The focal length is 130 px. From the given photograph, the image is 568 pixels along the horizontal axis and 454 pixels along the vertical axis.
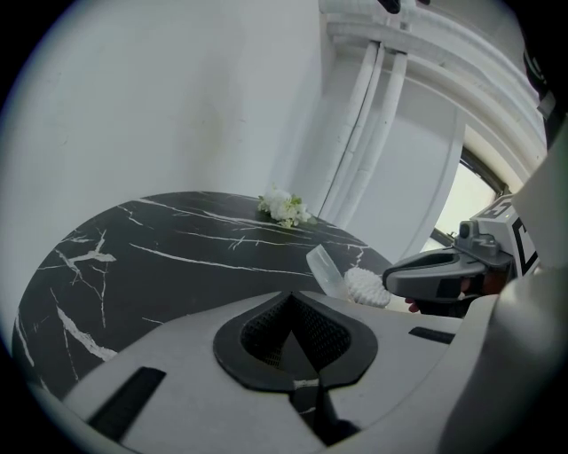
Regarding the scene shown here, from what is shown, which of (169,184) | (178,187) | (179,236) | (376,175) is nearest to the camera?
(179,236)

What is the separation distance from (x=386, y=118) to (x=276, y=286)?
91.4 cm

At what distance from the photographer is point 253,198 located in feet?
1.730

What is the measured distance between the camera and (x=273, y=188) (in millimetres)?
403

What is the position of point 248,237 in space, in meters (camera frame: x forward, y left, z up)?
(0.267, 0.077, -0.021)

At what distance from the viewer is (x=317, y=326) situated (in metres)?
0.071

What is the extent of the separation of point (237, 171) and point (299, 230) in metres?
0.372

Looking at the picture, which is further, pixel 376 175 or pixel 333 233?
pixel 376 175

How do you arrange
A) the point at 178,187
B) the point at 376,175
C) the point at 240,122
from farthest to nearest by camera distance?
1. the point at 376,175
2. the point at 240,122
3. the point at 178,187

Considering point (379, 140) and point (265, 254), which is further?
point (379, 140)

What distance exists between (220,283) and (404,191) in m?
1.062

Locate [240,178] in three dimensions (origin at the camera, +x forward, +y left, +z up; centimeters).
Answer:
(55.7, 19.8, 21.3)

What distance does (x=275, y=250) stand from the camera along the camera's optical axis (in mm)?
256

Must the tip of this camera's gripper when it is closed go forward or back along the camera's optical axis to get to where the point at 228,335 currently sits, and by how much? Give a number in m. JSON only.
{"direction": "back", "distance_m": 0.063}

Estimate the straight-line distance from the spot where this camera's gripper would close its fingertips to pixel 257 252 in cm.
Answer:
13.7

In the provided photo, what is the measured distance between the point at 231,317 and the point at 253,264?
0.140 metres

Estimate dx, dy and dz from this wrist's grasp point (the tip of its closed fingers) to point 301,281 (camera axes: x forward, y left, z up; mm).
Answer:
(91, -16, -33)

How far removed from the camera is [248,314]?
68 mm

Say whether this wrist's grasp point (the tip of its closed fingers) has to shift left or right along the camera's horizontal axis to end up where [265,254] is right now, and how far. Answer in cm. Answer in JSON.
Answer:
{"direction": "left", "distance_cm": 4.4}

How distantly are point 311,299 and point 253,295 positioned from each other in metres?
0.087

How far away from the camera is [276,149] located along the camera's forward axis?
26.03 inches

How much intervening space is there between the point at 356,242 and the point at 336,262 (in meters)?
0.215

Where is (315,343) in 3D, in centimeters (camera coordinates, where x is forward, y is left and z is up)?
(7.0, -1.9, -7.7)

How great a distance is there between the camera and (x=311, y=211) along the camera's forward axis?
80.5cm

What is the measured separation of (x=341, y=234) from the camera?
471 millimetres

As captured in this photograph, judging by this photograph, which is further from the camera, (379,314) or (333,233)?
(333,233)

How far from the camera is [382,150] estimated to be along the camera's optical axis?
26.91 inches
